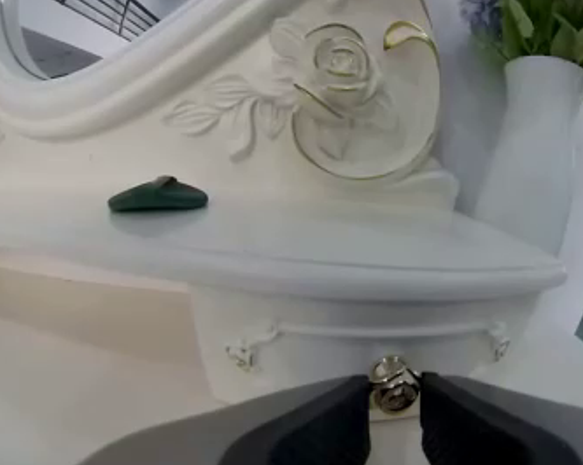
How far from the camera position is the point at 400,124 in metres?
0.187

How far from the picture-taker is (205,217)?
0.142 m

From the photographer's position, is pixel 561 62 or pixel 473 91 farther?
pixel 473 91

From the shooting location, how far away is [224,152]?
0.702ft

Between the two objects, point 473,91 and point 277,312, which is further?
point 473,91

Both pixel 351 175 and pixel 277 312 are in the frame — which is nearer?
pixel 277 312

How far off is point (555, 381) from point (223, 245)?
25.2 cm

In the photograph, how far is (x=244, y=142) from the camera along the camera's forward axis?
209 millimetres

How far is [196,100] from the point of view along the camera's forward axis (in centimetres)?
20.5

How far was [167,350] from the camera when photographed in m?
0.175

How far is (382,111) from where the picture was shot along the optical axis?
0.186 m

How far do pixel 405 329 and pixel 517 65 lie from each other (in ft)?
0.746

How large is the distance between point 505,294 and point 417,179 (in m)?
0.135

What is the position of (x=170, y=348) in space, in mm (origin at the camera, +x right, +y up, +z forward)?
(-86, -76, 177)

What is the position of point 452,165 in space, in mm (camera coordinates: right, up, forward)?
(151, 69, 219)

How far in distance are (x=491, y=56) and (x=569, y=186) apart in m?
0.151

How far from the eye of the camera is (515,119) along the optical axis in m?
0.154
